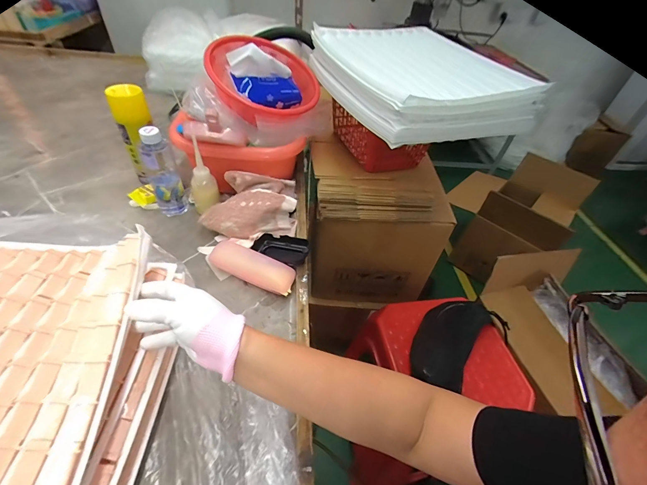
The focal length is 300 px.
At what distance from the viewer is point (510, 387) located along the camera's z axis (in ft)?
2.033

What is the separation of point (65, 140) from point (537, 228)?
60.38 inches

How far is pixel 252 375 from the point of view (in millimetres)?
294

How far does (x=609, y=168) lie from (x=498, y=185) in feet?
4.111

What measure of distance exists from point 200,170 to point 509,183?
1320 millimetres

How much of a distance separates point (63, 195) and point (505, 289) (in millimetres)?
1217

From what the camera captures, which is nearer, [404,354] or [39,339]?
[39,339]

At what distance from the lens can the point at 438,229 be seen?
682 millimetres

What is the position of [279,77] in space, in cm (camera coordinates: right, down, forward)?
(-9.2, -34.2, 62.8)

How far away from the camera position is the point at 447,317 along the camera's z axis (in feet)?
2.111

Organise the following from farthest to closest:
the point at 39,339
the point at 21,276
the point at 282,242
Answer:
the point at 282,242
the point at 21,276
the point at 39,339

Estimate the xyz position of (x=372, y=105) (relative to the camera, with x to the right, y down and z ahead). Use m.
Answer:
(0.081, -0.226, 0.497)

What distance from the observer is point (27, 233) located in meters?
0.421

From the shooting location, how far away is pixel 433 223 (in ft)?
2.191

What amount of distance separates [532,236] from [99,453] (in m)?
1.364

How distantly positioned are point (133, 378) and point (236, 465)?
0.156 metres

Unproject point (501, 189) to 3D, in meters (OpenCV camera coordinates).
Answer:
(0.822, -0.243, 1.390)

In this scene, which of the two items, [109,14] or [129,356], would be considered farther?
[109,14]

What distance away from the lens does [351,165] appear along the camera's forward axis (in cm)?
67.8

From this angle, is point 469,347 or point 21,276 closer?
point 21,276

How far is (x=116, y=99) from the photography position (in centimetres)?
57.1

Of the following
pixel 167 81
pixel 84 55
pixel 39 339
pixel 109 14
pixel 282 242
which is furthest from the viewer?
pixel 109 14

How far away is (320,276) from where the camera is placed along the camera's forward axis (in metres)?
0.844
